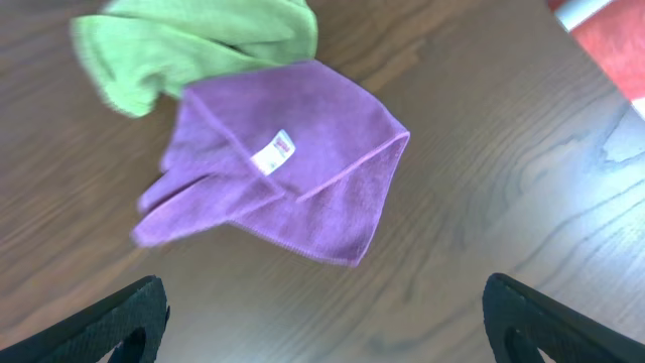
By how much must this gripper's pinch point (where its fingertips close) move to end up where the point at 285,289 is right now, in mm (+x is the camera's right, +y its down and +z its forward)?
(-30, 65, 201)

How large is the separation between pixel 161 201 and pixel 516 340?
0.278m

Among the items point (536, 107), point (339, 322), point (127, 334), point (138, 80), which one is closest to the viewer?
point (127, 334)

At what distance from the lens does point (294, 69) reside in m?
0.311

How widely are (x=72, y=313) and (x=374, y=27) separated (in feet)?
1.283

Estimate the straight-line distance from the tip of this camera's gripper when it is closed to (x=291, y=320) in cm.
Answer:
21.9

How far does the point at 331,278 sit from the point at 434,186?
138 mm

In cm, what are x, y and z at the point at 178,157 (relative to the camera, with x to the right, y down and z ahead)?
(-12.1, -1.9, 28.2)

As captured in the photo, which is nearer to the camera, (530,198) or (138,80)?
(138,80)

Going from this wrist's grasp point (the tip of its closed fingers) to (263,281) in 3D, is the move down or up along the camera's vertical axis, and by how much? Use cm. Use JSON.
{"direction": "down", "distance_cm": 5.7}

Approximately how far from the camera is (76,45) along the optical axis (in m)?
0.309

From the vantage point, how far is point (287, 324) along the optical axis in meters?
0.291

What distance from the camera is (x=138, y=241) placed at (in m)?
0.286

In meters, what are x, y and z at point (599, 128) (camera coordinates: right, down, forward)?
(0.313, -0.058, 0.362)

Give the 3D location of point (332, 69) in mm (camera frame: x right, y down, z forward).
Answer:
(12, -110, 323)

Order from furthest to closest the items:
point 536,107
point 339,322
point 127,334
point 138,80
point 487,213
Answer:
point 536,107 → point 487,213 → point 339,322 → point 138,80 → point 127,334

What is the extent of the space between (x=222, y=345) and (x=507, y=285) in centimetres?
26.5

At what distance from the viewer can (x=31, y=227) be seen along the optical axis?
27.9cm

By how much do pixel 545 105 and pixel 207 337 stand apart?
0.418m

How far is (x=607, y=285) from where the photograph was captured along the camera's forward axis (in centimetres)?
33.3

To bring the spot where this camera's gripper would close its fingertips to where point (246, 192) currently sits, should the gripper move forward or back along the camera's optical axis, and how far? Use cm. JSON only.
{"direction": "forward", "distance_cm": 19.3}

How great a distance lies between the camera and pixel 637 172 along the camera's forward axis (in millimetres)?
358

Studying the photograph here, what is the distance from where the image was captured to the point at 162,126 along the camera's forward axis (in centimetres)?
30.6

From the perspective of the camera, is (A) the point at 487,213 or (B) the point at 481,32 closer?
(A) the point at 487,213

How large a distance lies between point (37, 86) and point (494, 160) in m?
0.450

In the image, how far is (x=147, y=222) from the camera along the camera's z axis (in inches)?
10.86
